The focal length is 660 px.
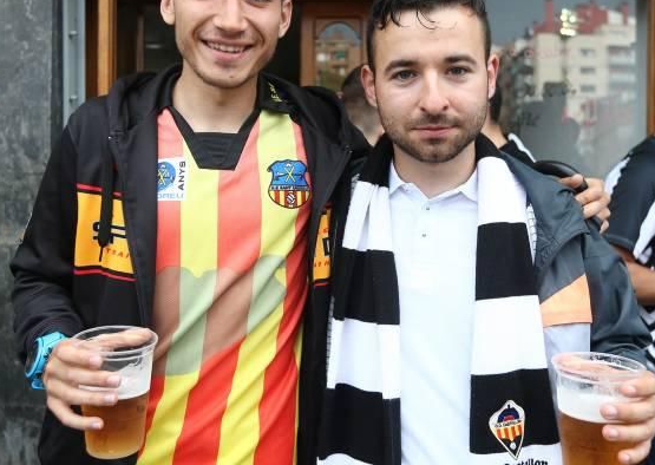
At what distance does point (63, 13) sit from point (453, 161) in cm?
289

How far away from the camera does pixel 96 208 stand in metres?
1.74

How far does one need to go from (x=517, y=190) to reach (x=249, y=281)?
74 centimetres

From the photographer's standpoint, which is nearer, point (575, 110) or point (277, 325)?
point (277, 325)

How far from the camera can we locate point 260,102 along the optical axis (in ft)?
6.26

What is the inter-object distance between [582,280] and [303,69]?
3.38 m

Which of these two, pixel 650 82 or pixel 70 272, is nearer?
pixel 70 272

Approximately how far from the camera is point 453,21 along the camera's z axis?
5.37 feet

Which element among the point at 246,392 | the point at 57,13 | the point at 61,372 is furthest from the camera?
the point at 57,13

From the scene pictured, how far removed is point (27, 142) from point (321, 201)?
101 inches

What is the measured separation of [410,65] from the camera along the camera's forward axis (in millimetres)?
1648

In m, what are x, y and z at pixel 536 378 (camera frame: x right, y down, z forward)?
(0.50, 0.35, 1.61)

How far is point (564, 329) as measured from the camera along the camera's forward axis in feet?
5.30

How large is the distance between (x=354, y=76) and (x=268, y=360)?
228 cm

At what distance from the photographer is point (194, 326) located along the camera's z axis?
1.70m

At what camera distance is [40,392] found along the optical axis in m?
3.78

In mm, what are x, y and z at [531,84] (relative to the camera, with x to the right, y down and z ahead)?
(1285, -934, 4137)

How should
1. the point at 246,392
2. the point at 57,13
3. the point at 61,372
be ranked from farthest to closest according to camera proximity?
1. the point at 57,13
2. the point at 246,392
3. the point at 61,372

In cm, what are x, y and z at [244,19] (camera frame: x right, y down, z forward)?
(-22, -56, 171)

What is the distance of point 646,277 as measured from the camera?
275 cm

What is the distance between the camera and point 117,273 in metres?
1.70

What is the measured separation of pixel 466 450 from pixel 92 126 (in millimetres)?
1257

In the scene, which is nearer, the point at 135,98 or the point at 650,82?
the point at 135,98
